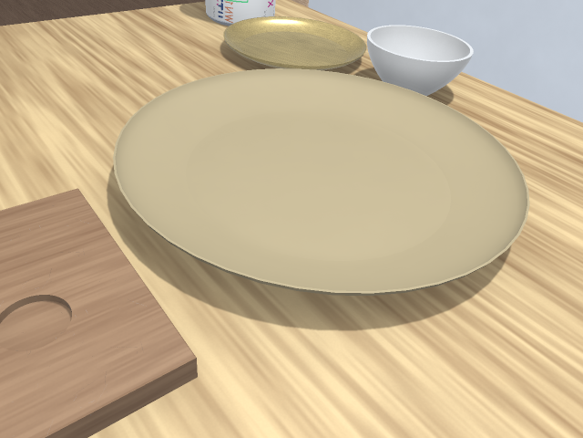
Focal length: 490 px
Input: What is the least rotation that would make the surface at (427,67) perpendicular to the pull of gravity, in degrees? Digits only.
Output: 78
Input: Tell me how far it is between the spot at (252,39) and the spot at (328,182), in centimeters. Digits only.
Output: 24.3
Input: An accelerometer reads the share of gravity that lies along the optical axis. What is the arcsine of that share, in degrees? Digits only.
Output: 38
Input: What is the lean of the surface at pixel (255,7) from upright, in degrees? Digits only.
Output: 0
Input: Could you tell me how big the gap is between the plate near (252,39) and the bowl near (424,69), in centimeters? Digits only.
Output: 1.6
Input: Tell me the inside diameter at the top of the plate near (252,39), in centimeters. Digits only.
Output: 13.0
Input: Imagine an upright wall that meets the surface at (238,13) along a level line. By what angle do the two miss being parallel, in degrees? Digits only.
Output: 0
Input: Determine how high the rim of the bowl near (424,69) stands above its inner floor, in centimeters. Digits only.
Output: 3.6
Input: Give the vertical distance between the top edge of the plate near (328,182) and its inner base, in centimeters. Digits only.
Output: 1.7
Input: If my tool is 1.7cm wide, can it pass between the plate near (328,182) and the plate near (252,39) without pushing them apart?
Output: yes
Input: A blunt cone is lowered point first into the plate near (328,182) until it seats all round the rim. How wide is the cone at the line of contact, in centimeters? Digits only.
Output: 23.2
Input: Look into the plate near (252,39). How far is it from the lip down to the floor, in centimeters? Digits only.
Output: 1.0
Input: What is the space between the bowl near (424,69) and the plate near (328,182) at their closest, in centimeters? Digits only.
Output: 1.3
